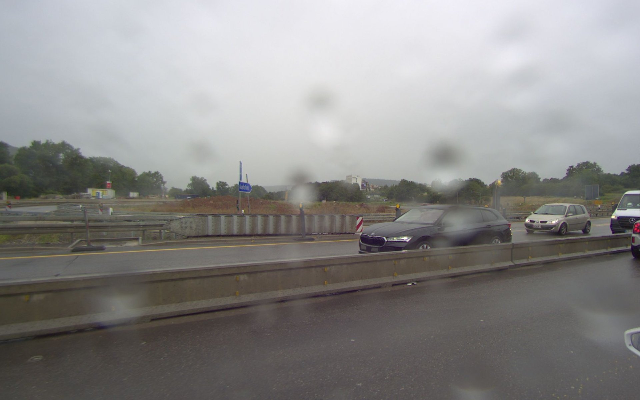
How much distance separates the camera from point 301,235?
13.3m

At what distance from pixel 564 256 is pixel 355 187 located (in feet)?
28.0

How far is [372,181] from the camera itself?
15.6m

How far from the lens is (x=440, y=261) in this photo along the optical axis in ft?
22.1

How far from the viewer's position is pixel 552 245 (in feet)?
29.9

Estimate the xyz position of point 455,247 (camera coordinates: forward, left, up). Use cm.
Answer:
(690, -280, -90)

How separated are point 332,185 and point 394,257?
977cm

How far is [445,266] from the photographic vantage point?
22.4ft

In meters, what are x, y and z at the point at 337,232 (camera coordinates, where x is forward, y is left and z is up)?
(15.26, -0.68, -1.33)

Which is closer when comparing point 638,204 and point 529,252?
point 529,252

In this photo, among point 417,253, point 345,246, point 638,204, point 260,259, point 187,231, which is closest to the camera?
point 417,253

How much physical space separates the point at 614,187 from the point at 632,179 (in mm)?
534

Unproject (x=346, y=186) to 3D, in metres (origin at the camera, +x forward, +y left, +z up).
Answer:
(15.61, -1.16, 0.75)

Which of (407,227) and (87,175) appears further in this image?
(87,175)

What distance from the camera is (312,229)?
1484 centimetres

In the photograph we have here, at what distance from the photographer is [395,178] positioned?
50.5 feet

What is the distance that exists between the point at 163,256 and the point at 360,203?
9.50 m

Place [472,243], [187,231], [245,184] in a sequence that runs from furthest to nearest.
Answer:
[245,184] > [187,231] > [472,243]

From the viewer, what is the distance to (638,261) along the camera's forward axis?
8.94m

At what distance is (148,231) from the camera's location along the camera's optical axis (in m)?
14.2

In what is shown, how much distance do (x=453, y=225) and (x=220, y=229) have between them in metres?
9.78

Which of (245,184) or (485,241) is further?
(245,184)

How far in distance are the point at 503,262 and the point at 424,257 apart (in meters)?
2.63
